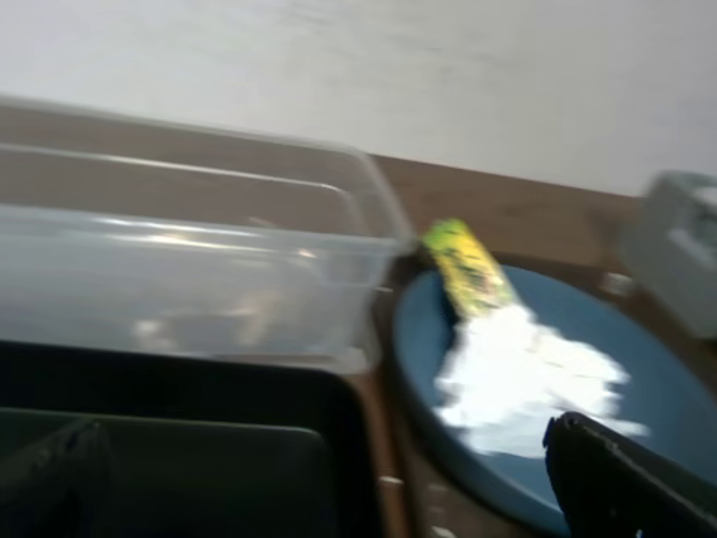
The dark-blue plate seen at <668, 402> - right of the hand or not? (Y/N)
=> Y
What is the depth value of the dark-blue plate seen at <668, 402>?
=> 30.9 centimetres
